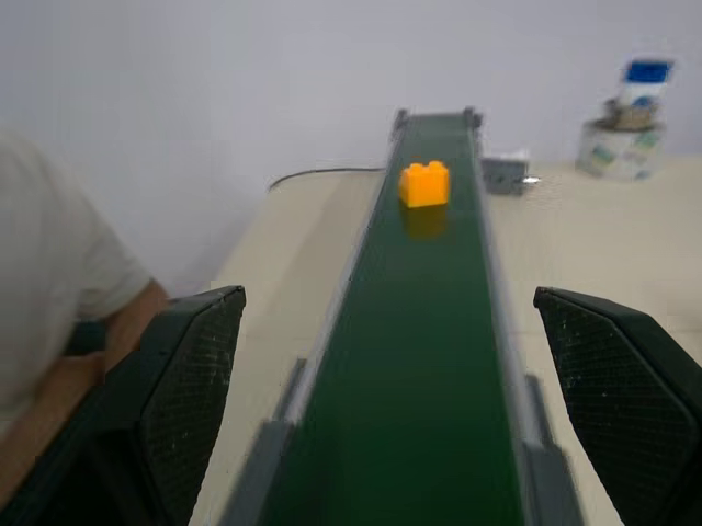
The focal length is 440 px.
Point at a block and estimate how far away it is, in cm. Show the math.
Pixel: (425, 185)
Edge pixels: (399, 187), (449, 181)
Size in pixels = sqrt((449 - 399)^2 + (187 - 181)^2) = 50 px
Physical size ≈ 3.9 cm
Distance = focal length * physical size / size in pixels = 440 * 3.9 / 50 = 34.3 cm
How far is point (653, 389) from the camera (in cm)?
6.4
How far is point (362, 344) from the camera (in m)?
0.20
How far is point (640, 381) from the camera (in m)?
0.07
